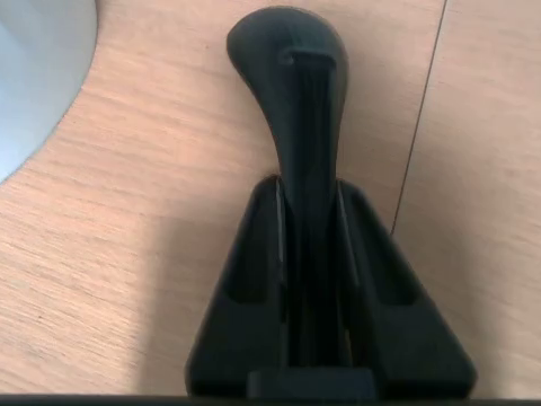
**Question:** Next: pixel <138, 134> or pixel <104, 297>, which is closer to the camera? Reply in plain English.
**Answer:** Pretty sure it's pixel <104, 297>.

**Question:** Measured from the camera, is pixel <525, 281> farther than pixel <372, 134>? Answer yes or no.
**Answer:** No.

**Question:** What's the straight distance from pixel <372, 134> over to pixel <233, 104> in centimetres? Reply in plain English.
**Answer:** My estimate is 5.6 cm.

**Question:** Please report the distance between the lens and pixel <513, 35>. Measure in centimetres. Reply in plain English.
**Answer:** Approximately 15.7 cm.

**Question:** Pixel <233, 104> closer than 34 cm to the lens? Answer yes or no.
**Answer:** Yes.

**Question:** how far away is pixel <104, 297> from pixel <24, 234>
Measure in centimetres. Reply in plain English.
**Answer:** Best guess: 3.9 cm.

